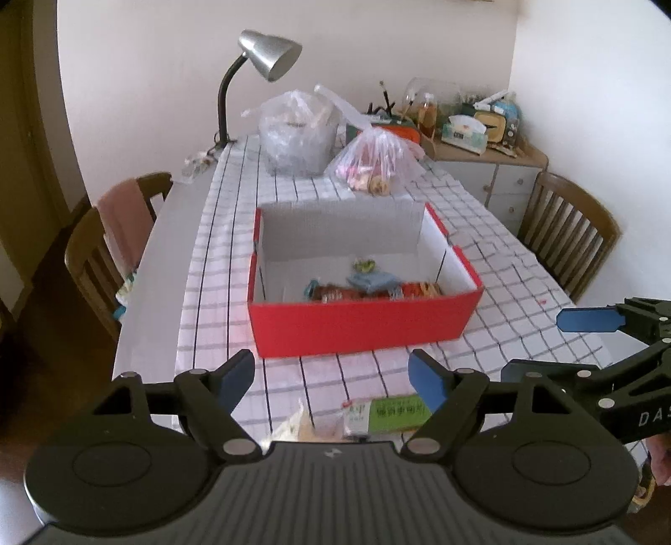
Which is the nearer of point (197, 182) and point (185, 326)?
point (185, 326)

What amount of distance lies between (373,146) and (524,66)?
3.332 feet

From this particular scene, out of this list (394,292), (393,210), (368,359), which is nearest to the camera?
(368,359)

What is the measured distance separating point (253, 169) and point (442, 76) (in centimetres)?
85.9

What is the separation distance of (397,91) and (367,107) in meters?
0.142

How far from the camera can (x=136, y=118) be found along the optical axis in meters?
0.847

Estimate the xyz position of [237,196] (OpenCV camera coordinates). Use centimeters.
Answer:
(-22.2, -19.6, 70.4)

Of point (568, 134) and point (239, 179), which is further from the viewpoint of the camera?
point (568, 134)

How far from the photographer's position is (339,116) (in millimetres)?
750

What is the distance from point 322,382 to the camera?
36.6cm

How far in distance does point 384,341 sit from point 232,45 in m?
1.025

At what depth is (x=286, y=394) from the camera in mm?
352

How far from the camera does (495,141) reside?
107.5 centimetres

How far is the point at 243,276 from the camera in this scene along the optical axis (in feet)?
1.639

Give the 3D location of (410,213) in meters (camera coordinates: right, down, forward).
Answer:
(0.131, -0.110, 0.505)

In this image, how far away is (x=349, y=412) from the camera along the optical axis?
318 millimetres

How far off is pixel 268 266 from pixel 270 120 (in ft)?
1.433

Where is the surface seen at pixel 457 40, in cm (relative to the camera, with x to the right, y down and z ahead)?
(50.6, -96.4, 91.2)

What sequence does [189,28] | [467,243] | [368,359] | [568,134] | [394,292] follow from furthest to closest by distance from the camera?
[568,134] → [189,28] → [467,243] → [394,292] → [368,359]

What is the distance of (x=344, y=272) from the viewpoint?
1.694ft

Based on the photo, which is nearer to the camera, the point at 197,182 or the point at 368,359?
the point at 368,359

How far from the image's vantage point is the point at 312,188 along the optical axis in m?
0.741

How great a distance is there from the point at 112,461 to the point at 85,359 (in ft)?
5.562
